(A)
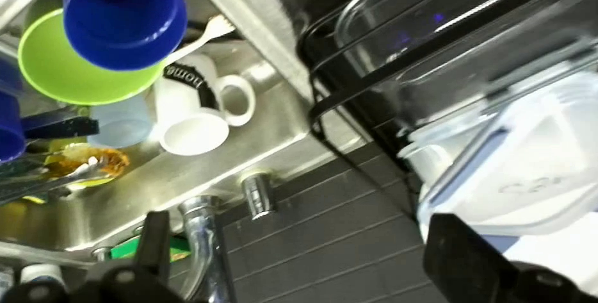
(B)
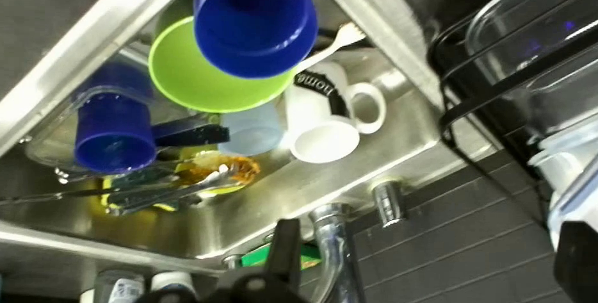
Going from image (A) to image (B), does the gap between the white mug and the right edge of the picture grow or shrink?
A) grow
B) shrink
B) shrink
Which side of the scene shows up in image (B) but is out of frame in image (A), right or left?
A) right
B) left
B) left
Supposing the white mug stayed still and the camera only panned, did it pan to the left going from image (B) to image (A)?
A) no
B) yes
A) no
